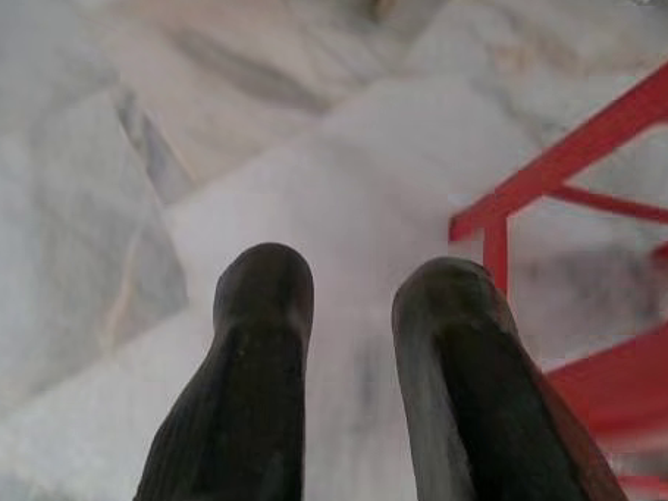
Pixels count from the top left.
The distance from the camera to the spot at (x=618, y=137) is 482 millimeters.
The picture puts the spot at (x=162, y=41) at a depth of 814 millimeters.
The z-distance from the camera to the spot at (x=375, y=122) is 824 millimeters.
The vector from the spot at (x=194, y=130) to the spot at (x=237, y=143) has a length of 58 millimeters.
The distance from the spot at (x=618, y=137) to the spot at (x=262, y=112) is 464 millimeters.
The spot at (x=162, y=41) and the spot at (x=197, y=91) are 94 millimeters apart.
